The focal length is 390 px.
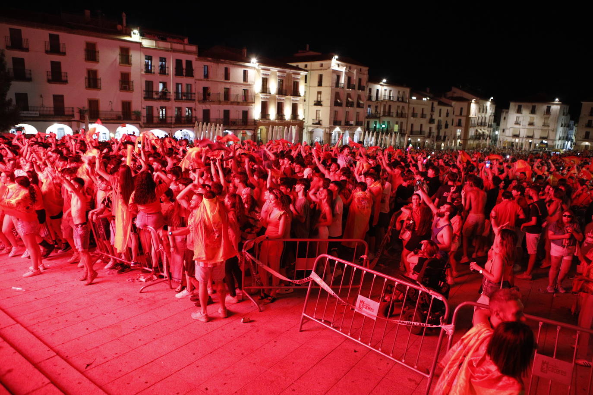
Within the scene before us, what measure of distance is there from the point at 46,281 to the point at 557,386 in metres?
7.17

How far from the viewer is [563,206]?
7137 mm

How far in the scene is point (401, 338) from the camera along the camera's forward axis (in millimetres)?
5016

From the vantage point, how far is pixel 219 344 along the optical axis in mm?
4660

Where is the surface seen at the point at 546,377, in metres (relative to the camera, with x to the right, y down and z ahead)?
(2.11, 1.51, 3.27)

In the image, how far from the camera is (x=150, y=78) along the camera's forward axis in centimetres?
3966

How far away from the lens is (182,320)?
5203mm

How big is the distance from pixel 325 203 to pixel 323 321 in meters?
2.08

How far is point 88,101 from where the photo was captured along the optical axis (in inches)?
1435

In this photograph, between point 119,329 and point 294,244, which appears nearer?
point 119,329

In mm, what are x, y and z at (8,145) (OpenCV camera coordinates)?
(-9282, -1676, 12523)

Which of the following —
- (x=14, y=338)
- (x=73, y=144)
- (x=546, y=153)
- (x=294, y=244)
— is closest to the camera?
(x=14, y=338)

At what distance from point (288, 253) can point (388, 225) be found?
314cm

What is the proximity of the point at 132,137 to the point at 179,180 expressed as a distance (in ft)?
36.7

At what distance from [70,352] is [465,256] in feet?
23.9

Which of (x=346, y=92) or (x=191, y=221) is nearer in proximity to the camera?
(x=191, y=221)

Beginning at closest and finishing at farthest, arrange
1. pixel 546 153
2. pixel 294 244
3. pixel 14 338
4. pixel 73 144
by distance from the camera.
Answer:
pixel 14 338, pixel 294 244, pixel 73 144, pixel 546 153

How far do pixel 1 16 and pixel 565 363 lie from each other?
41.7 metres

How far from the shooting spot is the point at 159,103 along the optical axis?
40.7 m

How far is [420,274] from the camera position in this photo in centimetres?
508

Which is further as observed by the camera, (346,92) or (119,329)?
(346,92)

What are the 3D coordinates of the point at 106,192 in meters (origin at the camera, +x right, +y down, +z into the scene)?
(-3.29, -0.09, 6.73)

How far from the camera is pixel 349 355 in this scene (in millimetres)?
4574
